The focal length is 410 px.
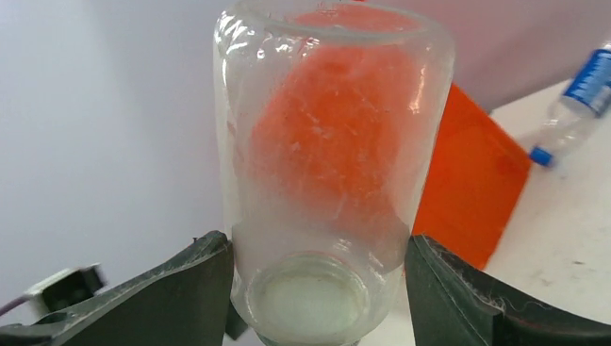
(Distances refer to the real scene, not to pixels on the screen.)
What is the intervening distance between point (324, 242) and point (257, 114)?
0.137 ft

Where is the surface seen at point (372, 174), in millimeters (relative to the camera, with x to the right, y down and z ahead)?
(19, 1, 111)

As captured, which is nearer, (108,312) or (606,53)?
(108,312)

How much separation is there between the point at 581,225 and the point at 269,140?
1.605 feet

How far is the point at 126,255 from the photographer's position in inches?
28.87

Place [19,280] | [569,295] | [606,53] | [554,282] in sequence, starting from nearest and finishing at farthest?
[569,295], [554,282], [606,53], [19,280]

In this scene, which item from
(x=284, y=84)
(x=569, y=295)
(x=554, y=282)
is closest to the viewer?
(x=284, y=84)

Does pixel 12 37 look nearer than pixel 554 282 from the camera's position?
No

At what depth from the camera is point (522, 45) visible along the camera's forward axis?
0.71 metres

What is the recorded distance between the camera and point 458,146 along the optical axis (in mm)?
585

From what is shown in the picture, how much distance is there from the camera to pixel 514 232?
1.843 feet

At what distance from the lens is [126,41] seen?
30.65 inches

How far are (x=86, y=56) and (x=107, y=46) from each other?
41mm

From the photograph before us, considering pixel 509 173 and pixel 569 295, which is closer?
pixel 569 295

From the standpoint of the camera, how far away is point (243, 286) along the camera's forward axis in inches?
5.21

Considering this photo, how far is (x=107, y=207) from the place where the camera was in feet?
2.42

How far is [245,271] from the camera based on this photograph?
5.16 inches

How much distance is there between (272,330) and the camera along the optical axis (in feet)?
0.42

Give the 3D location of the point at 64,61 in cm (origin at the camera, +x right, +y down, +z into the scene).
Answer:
(-42.4, -19.6, 75.0)

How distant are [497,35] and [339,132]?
2.437 feet

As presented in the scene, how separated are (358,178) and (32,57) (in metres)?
0.82

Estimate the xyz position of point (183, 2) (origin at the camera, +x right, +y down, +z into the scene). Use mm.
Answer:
(-233, -327, 812)

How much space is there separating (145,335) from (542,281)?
50.0cm
